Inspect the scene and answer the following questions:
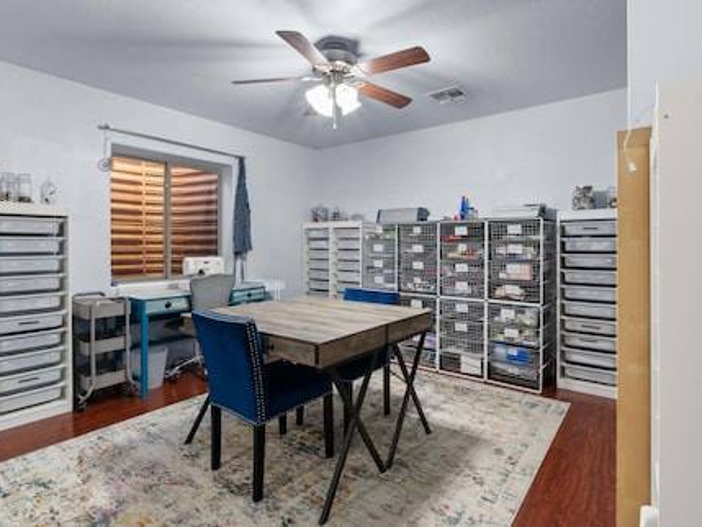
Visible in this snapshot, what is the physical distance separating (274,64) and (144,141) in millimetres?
1556

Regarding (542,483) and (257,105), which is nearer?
(542,483)

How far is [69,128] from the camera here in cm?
336

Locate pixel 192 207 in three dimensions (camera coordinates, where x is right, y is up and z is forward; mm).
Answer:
(-1677, 596, 4554)

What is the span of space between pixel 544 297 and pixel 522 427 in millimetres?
1212

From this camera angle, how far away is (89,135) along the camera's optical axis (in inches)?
137

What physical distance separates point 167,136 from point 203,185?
75cm

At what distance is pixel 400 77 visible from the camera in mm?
3260

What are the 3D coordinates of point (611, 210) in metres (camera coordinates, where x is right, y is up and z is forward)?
(1.95, 0.40, 3.24)

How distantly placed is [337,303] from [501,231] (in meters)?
1.68

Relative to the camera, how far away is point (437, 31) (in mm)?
2562

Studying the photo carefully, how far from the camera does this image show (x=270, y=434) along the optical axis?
2.64 m

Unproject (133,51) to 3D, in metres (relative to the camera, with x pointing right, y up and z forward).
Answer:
(-1.43, 1.39, 2.83)

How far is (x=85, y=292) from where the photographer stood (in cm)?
348

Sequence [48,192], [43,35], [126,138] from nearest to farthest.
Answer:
[43,35] → [48,192] → [126,138]

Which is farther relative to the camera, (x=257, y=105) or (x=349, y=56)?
(x=257, y=105)

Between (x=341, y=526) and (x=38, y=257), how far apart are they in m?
2.56

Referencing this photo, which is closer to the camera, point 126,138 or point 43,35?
point 43,35

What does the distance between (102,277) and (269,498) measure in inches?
98.9

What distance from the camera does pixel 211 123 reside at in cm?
433

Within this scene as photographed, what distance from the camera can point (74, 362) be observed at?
10.5ft

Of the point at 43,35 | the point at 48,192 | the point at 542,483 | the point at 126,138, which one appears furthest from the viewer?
the point at 126,138

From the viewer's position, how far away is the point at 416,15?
238 cm
